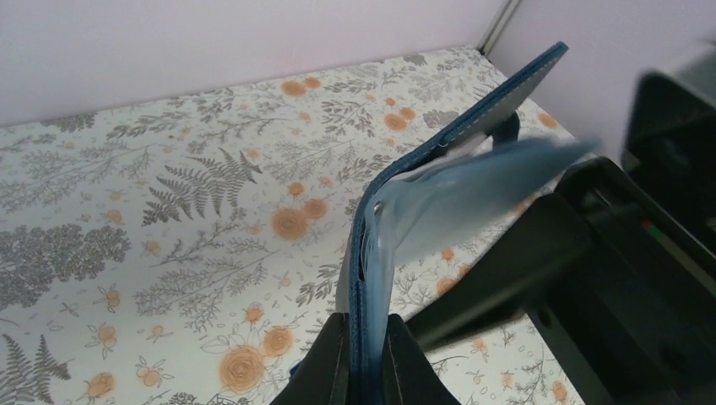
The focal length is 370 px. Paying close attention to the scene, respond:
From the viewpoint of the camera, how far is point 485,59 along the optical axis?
0.856m

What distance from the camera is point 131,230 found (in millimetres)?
398

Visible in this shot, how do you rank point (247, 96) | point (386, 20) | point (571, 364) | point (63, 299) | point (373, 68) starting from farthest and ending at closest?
point (373, 68), point (386, 20), point (247, 96), point (63, 299), point (571, 364)

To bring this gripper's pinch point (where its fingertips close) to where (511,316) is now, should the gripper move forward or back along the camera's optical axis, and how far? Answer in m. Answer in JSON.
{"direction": "forward", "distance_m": 0.052}

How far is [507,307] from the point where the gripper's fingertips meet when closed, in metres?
0.067

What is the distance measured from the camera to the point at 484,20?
84.3cm

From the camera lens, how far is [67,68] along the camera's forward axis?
1.394 ft

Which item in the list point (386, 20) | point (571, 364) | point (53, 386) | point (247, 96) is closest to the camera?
point (571, 364)

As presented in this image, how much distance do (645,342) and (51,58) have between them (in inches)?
22.14

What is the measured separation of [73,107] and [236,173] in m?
0.223

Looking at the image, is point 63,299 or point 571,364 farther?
point 63,299

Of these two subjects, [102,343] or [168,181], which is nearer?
[102,343]

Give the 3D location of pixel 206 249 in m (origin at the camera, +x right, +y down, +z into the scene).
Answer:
(-0.171, 0.054, 0.408)

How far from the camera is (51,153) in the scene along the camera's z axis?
1.394 ft

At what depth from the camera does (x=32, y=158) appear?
0.415 m

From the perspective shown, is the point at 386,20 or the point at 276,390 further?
the point at 386,20

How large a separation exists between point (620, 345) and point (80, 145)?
1.794 ft

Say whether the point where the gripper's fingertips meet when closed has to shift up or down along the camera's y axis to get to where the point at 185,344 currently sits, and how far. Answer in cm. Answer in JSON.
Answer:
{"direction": "down", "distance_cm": 10.3}

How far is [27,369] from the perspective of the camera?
0.305 meters

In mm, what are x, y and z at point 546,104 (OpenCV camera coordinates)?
(441, -229, 855)

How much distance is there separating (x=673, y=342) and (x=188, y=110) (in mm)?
561

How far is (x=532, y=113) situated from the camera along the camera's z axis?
769 millimetres

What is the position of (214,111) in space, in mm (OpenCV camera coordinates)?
(-211, -131, 532)

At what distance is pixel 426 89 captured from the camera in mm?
715

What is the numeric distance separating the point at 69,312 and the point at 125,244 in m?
0.079

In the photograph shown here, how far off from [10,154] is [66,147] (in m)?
0.051

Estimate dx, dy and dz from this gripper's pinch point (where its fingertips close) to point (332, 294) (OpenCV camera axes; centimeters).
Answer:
(-3.3, 7.1, 32.0)
